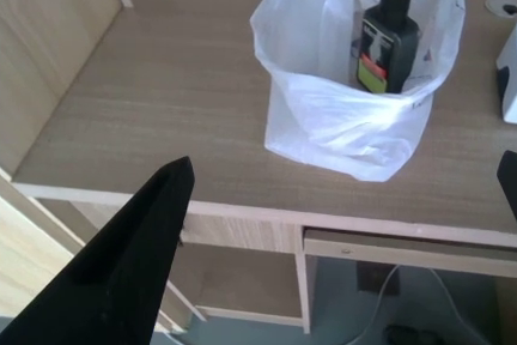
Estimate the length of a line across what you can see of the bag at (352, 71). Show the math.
Physical size ~ 17.0 cm
Edges: (269, 71), (448, 71)
Apparent size = 448 - 269 = 179 px
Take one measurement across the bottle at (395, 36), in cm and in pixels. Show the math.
Physical size ~ 6.2 cm
Edges: (361, 33), (418, 39)
Apparent size = sqrt((418 - 361)**2 + (39 - 33)**2) = 57 px
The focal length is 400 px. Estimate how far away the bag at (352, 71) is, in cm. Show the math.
Depth = focal length * physical size / apparent size = 400 * 17.0 / 179 = 38.0 cm
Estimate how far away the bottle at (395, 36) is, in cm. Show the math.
Depth = focal length * physical size / apparent size = 400 * 6.2 / 57 = 43.5 cm
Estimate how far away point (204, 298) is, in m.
0.914
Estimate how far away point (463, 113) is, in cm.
46.4
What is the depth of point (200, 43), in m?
0.538
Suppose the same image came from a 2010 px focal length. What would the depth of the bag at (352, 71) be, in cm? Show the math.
Depth = focal length * physical size / apparent size = 2010 * 17.0 / 179 = 190.9 cm
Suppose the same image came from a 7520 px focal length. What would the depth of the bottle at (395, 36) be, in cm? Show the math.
Depth = focal length * physical size / apparent size = 7520 * 6.2 / 57 = 818.0 cm
